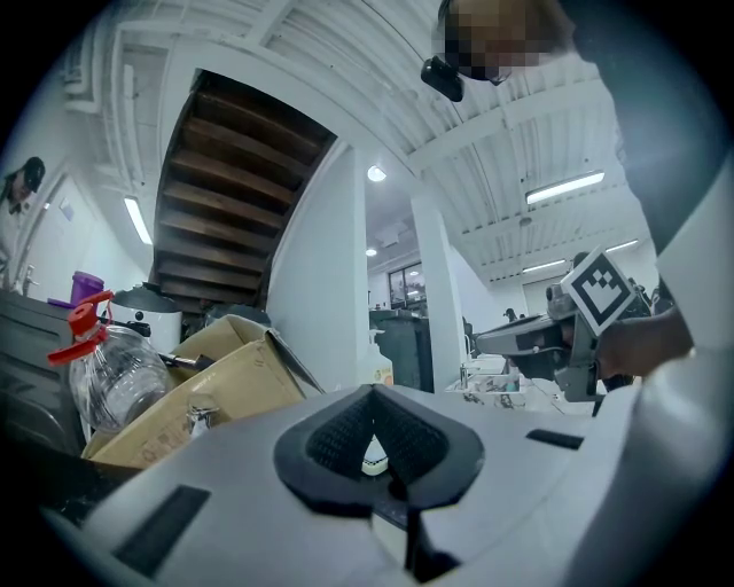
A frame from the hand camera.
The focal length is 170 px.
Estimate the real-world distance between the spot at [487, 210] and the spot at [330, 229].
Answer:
2.52 meters.
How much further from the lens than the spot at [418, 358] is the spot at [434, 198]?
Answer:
0.36 meters.
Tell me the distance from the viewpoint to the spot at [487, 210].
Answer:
2.24 meters.
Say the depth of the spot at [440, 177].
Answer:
1.76 meters.
